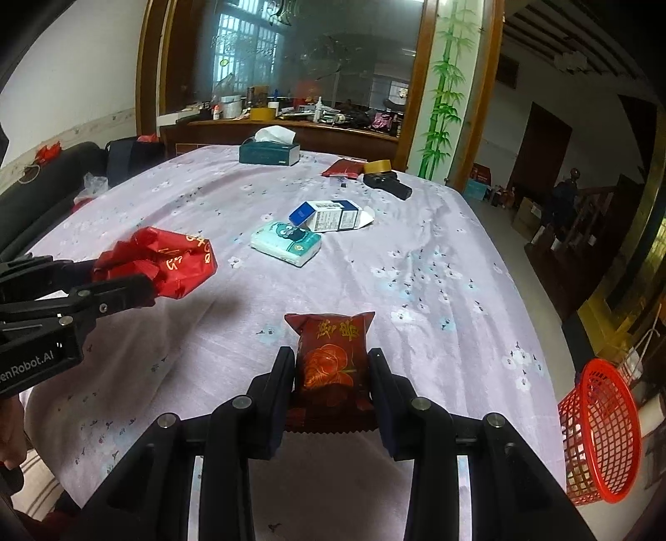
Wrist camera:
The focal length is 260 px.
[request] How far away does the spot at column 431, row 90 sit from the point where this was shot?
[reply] That's 73.9 cm.
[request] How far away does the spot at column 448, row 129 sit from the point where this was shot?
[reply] That's 82.8 cm.
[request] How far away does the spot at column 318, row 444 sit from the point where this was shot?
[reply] That's 14.7 cm.
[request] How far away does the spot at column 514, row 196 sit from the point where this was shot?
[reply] That's 329.7 cm.
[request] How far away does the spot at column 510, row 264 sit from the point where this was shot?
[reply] That's 198.5 cm.
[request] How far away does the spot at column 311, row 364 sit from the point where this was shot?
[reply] That's 10.8 cm.
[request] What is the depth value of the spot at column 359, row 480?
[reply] 12.9 cm from the camera.
